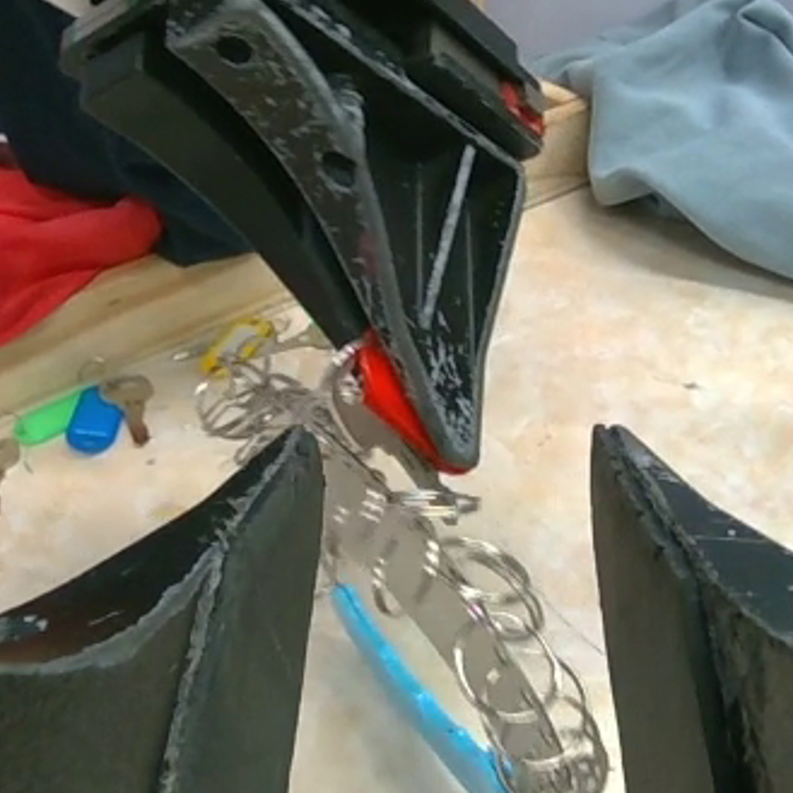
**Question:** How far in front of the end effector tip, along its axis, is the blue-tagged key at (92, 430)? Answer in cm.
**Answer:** around 16 centimeters

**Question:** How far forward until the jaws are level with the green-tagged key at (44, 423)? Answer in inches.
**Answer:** around 7 inches

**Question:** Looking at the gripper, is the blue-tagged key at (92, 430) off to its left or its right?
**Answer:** left

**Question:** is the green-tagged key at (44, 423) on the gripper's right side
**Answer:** nope

